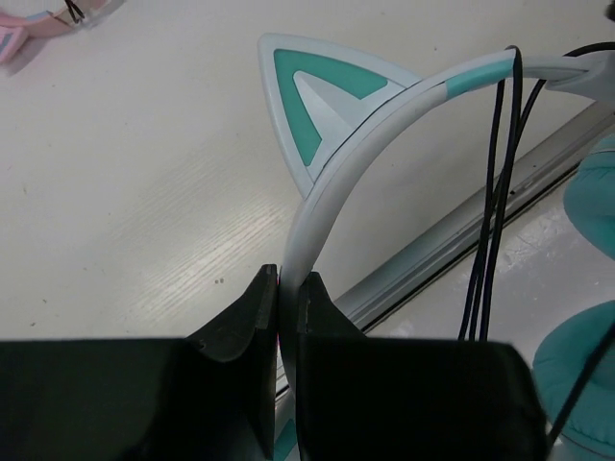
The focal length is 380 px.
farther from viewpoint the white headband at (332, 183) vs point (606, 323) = point (606, 323)
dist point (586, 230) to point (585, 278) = 25.5 centimetres
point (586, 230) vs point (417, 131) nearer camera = point (586, 230)
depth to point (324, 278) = 36.8 centimetres
